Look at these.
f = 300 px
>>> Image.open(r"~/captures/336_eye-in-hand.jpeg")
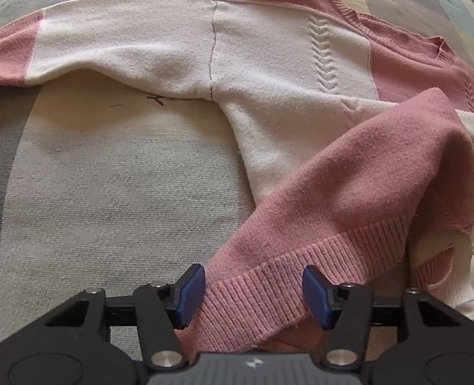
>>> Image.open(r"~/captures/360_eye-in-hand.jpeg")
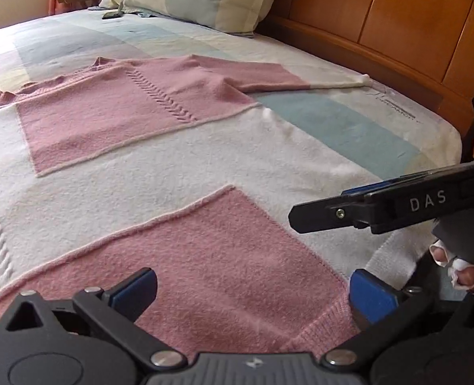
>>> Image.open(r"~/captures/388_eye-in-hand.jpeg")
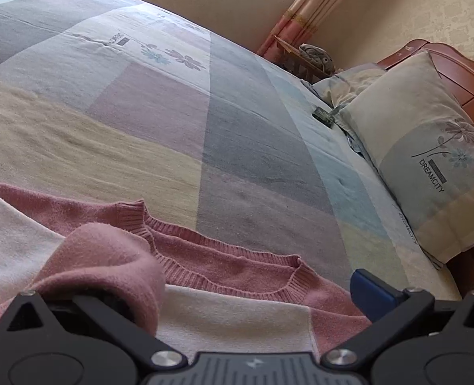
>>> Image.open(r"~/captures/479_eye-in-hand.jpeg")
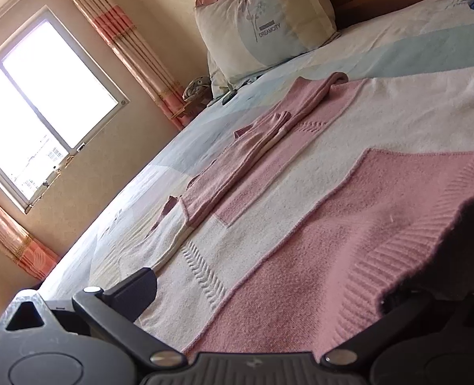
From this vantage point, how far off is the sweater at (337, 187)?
Approx. 26.0 cm.
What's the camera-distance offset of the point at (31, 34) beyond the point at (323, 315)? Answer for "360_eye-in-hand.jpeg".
Approx. 51.4 cm.
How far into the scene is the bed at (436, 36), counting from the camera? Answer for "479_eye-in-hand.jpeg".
Approx. 35.3 cm.
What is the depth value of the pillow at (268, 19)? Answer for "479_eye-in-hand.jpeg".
Approx. 87.9 cm.
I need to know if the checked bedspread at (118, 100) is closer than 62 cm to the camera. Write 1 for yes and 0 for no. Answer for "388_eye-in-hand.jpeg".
1
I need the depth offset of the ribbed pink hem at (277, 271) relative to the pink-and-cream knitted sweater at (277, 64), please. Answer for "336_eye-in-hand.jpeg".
Approx. -9.8 cm.
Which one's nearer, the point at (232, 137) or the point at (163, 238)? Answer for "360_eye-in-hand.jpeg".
The point at (163, 238).
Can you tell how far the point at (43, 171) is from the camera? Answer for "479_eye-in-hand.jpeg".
Approx. 234.6 cm.
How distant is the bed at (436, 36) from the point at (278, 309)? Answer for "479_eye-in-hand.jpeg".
Approx. 47.4 cm.
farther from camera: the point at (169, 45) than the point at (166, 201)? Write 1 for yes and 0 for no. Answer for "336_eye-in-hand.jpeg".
1
